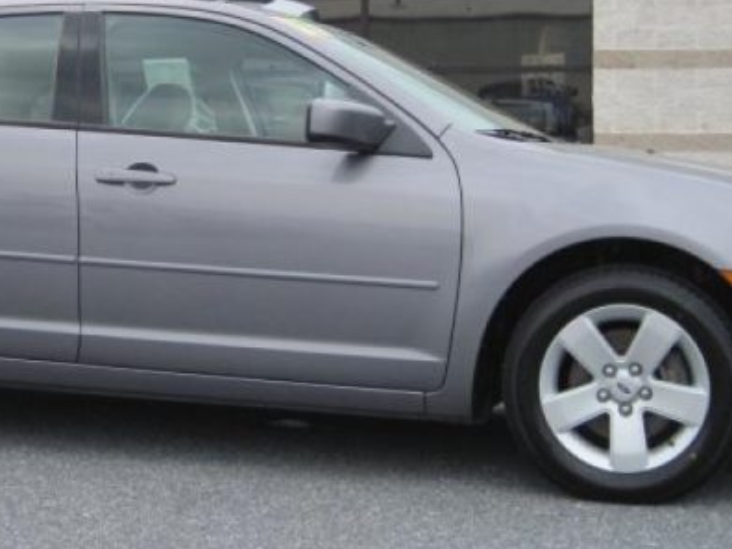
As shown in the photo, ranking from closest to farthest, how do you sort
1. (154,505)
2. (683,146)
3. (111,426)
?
(154,505), (111,426), (683,146)

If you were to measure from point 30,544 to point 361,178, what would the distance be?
1.51m

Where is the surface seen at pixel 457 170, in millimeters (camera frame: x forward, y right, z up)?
(4318, 286, 325)

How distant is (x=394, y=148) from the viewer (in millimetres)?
4375

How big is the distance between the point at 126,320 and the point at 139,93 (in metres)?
0.79

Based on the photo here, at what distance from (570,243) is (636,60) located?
11.3 metres

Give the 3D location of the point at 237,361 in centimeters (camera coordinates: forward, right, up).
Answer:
(442, -41, -28)

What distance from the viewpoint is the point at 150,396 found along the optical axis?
4.60m

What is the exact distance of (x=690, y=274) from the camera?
425 cm

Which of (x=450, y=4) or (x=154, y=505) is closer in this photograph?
(x=154, y=505)

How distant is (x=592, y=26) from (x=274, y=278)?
38.1 ft

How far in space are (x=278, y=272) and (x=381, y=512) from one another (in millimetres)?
810

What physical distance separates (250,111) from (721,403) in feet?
5.71

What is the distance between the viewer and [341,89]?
4540 millimetres

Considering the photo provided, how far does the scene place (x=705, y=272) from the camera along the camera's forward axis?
4.22 m

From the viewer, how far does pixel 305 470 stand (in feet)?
15.1

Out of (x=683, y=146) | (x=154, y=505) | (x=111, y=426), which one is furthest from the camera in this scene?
(x=683, y=146)

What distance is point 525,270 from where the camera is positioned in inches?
167

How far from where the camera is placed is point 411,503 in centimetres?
422

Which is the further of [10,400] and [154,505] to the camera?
[10,400]

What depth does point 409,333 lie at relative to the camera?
14.2 ft

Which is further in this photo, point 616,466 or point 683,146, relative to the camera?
point 683,146

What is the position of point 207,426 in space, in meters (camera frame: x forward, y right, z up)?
(5.19, -0.60, -0.57)
